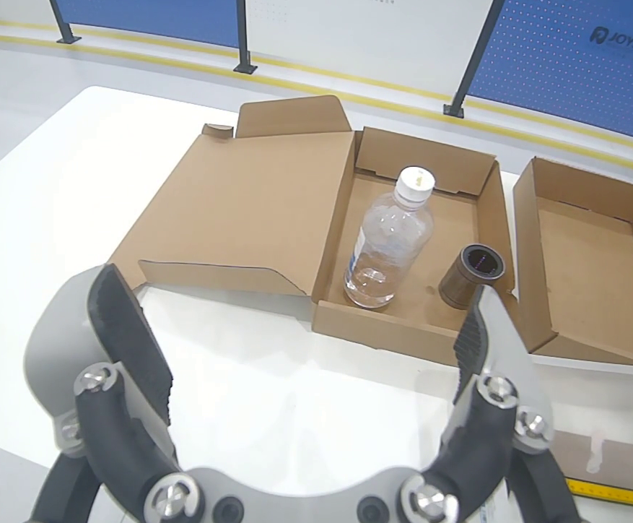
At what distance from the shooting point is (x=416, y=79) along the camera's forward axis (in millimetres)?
2228

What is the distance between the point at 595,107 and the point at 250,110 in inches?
97.39

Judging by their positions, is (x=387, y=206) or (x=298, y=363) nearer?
(x=387, y=206)

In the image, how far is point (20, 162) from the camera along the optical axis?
52.1 cm

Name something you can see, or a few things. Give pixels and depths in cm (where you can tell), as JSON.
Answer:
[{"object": "clear bottle", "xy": [387, 249]}, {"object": "dark metal cylinder", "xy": [473, 274], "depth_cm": 38.3}]

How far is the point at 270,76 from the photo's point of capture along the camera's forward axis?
2.321 metres

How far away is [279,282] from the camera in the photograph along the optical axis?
0.333m

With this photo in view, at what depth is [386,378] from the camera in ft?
1.239

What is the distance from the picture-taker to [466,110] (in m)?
2.280

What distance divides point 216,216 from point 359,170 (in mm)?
251

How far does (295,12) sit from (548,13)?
55.29 inches

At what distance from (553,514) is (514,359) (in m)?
0.037

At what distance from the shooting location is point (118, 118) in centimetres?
60.8

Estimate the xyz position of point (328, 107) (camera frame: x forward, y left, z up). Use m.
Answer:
(0.523, -0.018, 0.232)

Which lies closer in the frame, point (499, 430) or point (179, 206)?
point (499, 430)

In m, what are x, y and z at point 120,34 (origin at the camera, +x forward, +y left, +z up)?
(2.443, 1.449, 1.688)

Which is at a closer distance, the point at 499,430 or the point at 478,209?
the point at 499,430

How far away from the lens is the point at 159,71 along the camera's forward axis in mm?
2304
